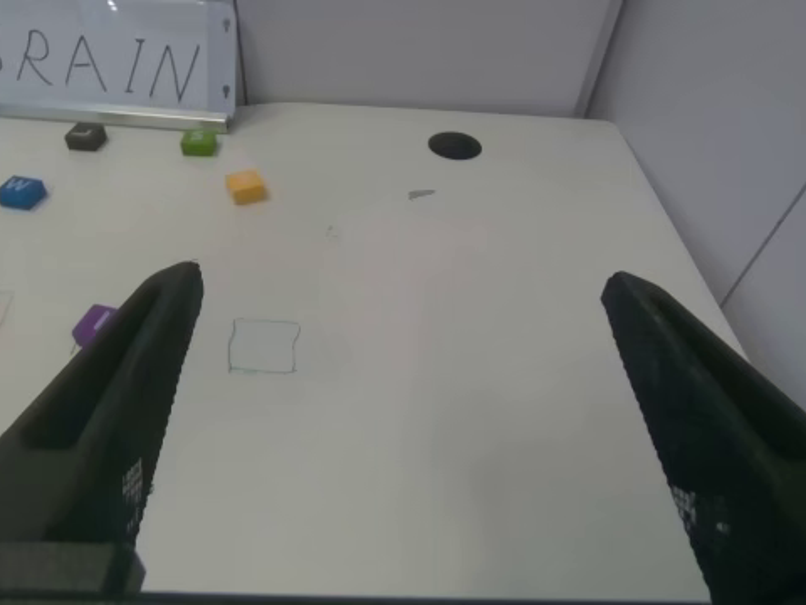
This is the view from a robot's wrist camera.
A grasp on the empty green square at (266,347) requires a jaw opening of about 48 mm.
